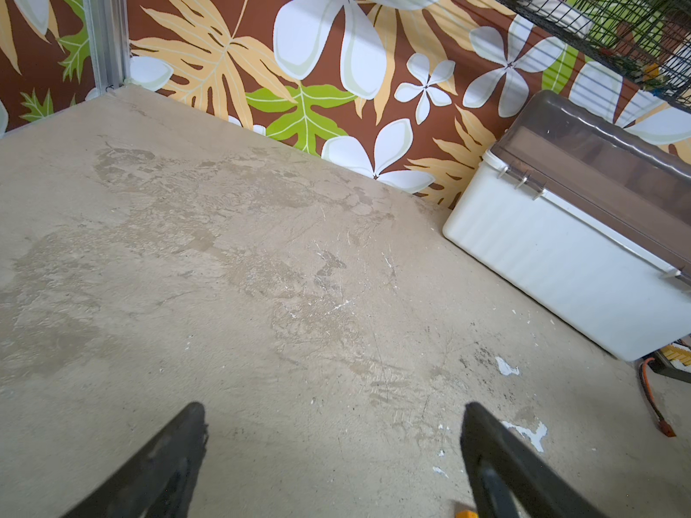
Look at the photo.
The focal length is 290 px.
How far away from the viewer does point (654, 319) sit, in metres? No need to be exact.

0.38 metres

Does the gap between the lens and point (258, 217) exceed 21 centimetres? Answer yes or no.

yes

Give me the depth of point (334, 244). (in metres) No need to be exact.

0.36 metres

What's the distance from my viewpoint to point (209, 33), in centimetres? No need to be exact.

44 centimetres

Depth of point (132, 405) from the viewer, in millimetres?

177 millimetres

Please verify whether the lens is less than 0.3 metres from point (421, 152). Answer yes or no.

no

